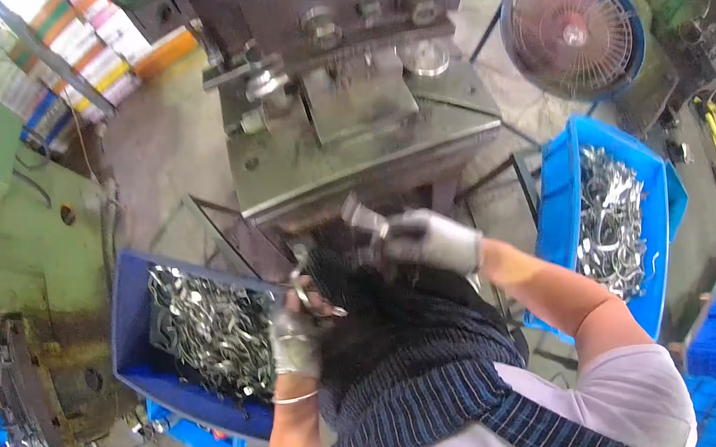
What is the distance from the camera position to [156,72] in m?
1.245

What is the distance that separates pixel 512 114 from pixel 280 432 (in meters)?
1.410

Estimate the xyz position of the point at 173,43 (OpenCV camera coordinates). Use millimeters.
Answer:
(-1126, -1051, 1292)

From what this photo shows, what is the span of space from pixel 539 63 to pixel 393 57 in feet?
2.145

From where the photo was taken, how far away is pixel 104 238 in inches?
44.11

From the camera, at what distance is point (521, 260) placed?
308 mm

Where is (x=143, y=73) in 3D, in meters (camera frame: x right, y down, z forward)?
(-1.228, -0.826, 1.203)

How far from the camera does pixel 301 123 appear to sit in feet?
1.371

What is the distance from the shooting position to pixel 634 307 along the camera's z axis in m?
0.486

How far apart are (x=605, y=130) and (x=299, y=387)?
2.596 feet

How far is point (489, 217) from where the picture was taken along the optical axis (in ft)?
3.861

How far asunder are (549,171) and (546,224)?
13.7 centimetres

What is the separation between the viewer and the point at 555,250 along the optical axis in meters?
0.525

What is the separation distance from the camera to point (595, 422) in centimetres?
11.8

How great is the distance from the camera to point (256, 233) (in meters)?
1.273

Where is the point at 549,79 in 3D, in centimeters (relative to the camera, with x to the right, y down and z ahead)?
(58.9, -45.2, 71.6)
